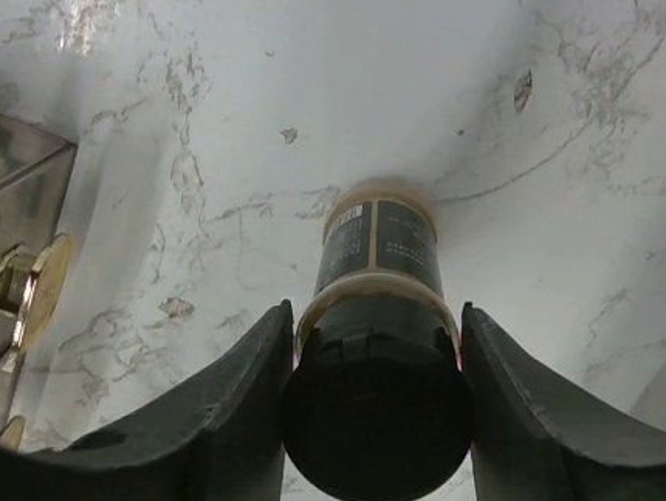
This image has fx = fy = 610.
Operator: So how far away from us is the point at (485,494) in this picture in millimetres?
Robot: ~115 mm
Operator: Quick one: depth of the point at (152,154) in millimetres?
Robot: ~216 mm
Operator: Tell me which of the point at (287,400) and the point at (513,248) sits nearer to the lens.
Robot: the point at (287,400)
